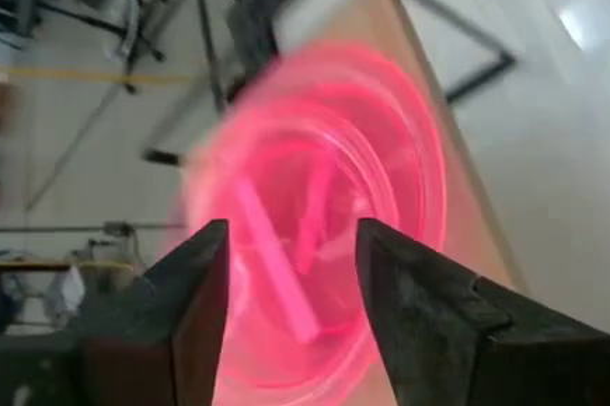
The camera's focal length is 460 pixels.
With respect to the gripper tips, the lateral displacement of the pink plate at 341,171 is 2.6 cm right.
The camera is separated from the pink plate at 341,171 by 20.7 cm.
